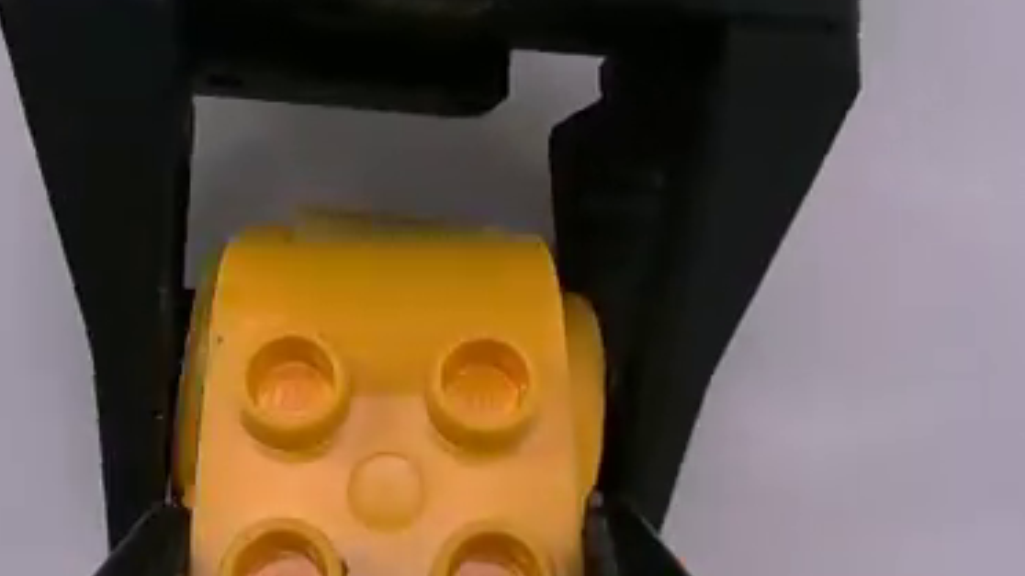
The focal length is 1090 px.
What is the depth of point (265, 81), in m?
0.15
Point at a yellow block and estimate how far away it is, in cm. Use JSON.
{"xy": [392, 389], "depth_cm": 9.3}
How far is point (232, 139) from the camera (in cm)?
20.3
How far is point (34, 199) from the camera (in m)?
0.19
